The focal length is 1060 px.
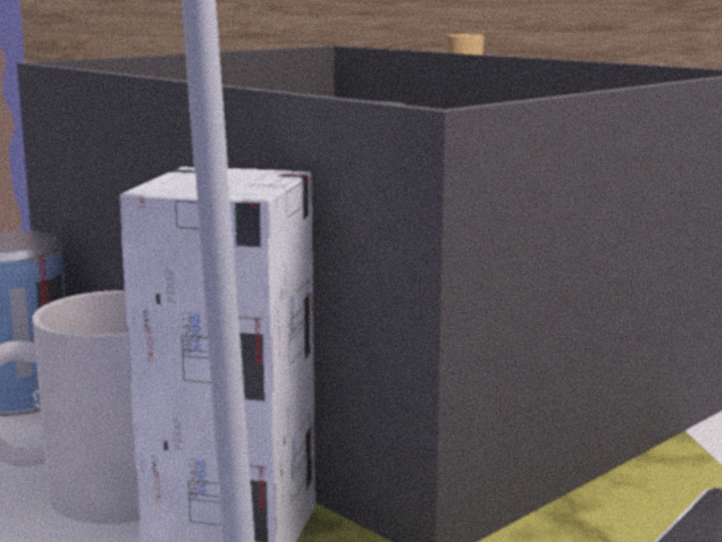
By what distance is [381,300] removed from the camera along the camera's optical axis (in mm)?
513

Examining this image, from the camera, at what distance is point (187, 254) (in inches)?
18.59

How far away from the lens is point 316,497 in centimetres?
57.9

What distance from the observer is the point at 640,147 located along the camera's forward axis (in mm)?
575

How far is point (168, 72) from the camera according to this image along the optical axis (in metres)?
0.82

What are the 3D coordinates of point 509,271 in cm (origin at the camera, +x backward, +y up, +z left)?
(-51.5, 0.0, -7.2)

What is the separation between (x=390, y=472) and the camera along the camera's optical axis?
531mm

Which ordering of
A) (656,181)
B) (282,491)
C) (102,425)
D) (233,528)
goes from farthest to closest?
(656,181) > (102,425) > (282,491) > (233,528)

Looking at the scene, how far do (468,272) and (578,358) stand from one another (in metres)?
0.11

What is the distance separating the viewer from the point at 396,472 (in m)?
0.53

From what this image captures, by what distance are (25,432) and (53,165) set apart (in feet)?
0.60

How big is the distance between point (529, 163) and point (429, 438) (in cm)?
14.0

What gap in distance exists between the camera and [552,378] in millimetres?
559

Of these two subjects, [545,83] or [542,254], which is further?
[545,83]

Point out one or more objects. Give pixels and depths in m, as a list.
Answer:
- box (184, 370): 0.487 m
- can (1, 308): 0.672 m

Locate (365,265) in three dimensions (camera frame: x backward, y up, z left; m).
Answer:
(-0.516, 0.003, -0.002)

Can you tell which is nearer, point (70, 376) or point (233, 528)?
point (233, 528)

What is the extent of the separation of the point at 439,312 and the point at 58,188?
352 mm
